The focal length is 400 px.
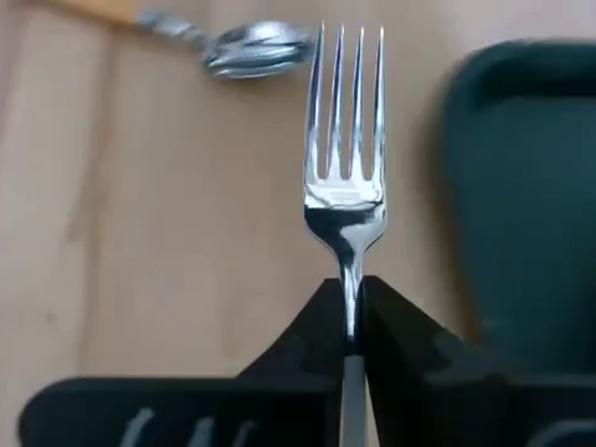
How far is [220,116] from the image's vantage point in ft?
0.674

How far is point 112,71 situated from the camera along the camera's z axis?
216 millimetres

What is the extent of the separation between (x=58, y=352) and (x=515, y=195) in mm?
206

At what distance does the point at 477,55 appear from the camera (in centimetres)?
20.1

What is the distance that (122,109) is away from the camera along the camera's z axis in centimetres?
20.5

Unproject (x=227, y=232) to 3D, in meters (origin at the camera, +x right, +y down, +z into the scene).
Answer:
(-0.031, 0.004, 0.177)

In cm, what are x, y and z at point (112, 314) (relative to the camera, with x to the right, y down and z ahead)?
(-7.3, 3.6, 15.9)

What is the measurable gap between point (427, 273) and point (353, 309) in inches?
3.64

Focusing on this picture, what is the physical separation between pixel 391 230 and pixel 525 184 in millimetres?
72

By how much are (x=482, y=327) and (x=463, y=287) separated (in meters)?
0.030

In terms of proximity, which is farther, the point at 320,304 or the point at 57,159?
the point at 57,159

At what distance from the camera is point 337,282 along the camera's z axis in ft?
0.331

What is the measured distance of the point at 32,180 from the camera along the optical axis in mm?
185

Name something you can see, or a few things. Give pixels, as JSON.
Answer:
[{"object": "tines", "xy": [337, 114]}, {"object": "fork", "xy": [344, 191]}]

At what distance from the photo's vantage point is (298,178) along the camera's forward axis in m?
0.191

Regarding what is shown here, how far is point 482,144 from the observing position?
0.200 meters

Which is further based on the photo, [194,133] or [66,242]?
[194,133]

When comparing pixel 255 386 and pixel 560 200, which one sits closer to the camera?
pixel 255 386
